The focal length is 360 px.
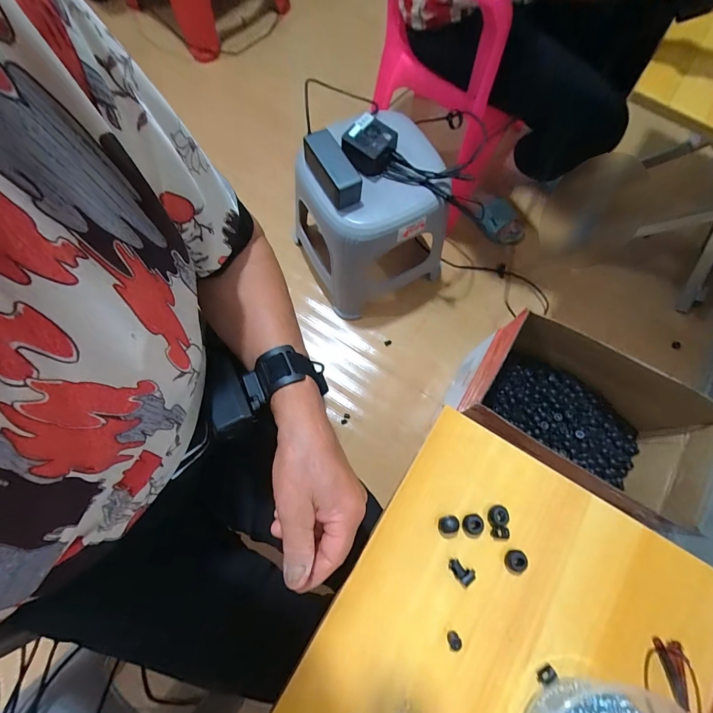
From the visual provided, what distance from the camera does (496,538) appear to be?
317mm

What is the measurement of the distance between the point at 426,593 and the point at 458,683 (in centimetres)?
6.8

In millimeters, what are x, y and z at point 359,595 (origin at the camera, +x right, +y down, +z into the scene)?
(3, 207, 308)

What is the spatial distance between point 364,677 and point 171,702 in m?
0.668

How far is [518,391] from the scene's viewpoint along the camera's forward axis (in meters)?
0.695

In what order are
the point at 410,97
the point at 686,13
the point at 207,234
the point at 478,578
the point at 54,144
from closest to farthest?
the point at 54,144
the point at 207,234
the point at 478,578
the point at 686,13
the point at 410,97

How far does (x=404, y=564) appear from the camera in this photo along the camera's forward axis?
31.4 cm

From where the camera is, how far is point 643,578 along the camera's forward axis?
310 mm

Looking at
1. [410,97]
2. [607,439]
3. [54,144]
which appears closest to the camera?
[54,144]

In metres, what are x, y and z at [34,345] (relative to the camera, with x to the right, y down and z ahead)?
(-0.157, -0.005, 0.173)

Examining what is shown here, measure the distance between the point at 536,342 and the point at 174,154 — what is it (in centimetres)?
58.7

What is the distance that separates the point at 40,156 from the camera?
147 mm

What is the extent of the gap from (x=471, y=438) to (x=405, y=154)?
0.538 meters

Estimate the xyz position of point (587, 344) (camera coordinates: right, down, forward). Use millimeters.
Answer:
(373, -19, 575)

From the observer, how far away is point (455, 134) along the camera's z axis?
757 mm

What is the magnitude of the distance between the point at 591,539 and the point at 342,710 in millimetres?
253

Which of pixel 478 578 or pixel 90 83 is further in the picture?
pixel 478 578

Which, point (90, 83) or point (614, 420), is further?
point (614, 420)

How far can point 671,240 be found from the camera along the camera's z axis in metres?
0.897

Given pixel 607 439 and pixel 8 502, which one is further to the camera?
pixel 607 439

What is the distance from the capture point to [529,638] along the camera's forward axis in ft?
0.987

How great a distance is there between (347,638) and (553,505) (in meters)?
0.216

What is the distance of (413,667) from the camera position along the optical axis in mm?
292
